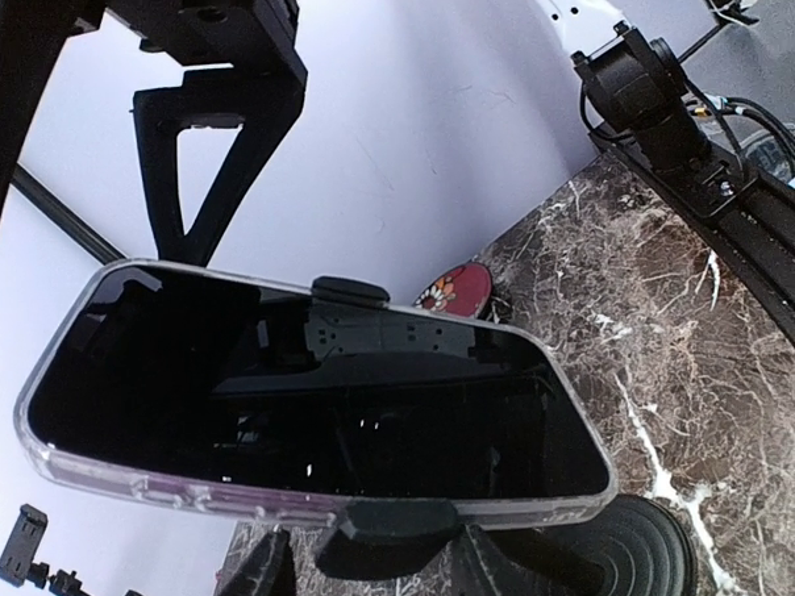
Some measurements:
Input: Relative to the TCP, is the phone at 308,400 off to the right?
Output: Nope.
Input: How much more must the gripper move forward for its fingers to be level with the phone at 308,400?
Output: Around 1.1 inches.
